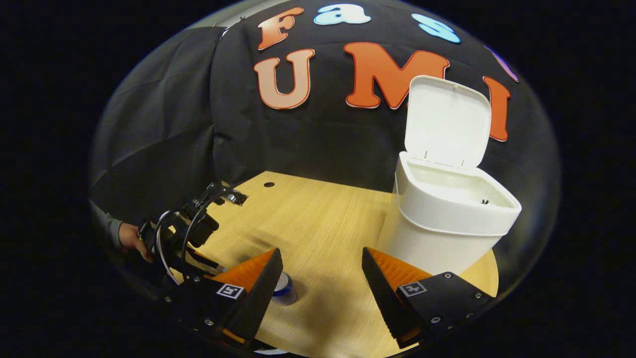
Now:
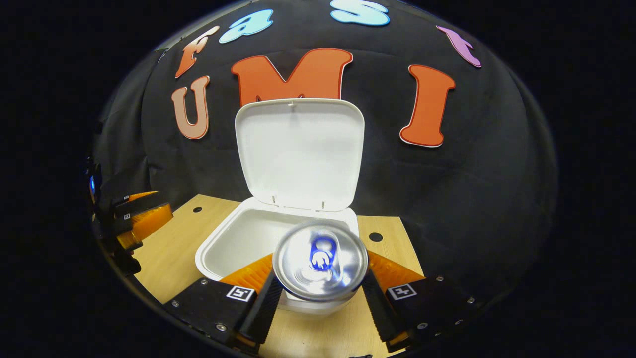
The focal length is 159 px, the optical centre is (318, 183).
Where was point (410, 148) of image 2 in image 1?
hidden
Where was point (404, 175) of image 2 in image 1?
hidden
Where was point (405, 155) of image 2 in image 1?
hidden
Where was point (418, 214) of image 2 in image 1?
hidden
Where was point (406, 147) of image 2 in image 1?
hidden
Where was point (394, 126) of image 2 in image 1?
hidden
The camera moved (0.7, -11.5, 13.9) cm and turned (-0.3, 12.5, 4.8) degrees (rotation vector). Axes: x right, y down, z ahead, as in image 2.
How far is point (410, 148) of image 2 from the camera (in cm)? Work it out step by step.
Match in image 1: hidden, so can't triangulate
Depth by eye ≈ 40.1 cm
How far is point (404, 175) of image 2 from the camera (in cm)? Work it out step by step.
Match in image 1: hidden, so can't triangulate
Depth by eye ≈ 46.5 cm
